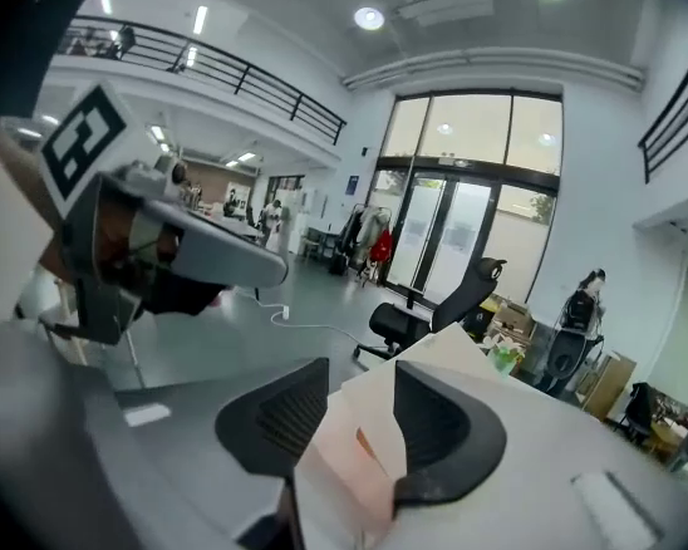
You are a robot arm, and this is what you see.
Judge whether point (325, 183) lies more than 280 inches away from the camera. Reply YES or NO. NO
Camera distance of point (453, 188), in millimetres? Depth: 2655 millimetres.
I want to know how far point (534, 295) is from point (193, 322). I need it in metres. Around 3.702 metres.
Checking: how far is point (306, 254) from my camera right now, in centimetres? Looks like 423.9 centimetres.
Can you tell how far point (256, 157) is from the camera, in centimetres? Depth: 436.7 centimetres.
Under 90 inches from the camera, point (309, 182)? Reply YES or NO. NO
